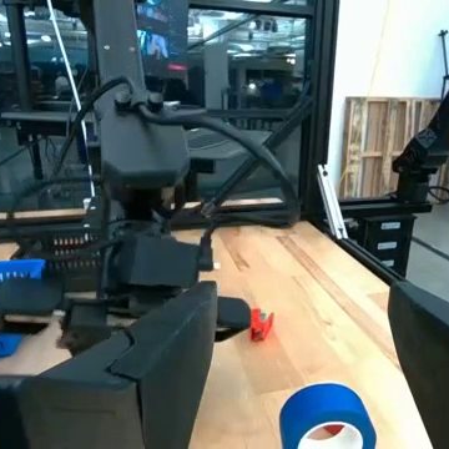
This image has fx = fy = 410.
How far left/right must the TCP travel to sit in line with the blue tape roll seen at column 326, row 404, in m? The left/right displacement of the blue tape roll seen at column 326, row 404 relative to the tool tip is 0.030 m to the right.
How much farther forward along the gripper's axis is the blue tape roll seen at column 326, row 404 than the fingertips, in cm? Ignoring sideways offset, the blue tape roll seen at column 326, row 404 is ahead of the fingertips along the approach axis by 11.2 cm.
